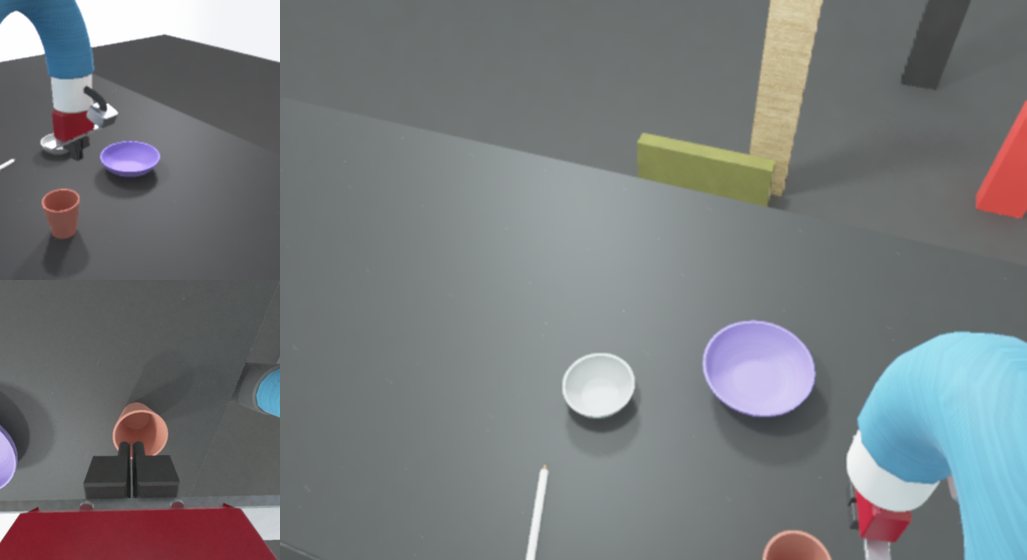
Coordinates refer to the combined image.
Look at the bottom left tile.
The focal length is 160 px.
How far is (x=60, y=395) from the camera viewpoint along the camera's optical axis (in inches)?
11.04

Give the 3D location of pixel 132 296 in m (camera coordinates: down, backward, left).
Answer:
(-0.181, -0.241, 0.012)

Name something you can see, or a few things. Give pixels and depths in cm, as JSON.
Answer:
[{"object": "cup", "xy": [140, 428], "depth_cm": 31.2}]

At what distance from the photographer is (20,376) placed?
0.863 ft

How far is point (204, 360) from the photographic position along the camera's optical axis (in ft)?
0.931

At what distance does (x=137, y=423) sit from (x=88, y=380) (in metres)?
0.115

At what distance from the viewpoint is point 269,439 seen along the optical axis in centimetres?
151.7

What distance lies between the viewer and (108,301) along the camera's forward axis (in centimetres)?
24.0

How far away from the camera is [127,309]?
0.806 ft

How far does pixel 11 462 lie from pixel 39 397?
13.6cm

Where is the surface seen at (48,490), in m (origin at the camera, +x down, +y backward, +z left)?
(0.153, -0.349, 0.199)

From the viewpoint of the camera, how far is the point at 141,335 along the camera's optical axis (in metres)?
0.260

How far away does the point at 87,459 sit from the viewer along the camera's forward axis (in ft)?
1.085

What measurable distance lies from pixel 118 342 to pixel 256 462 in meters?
1.837
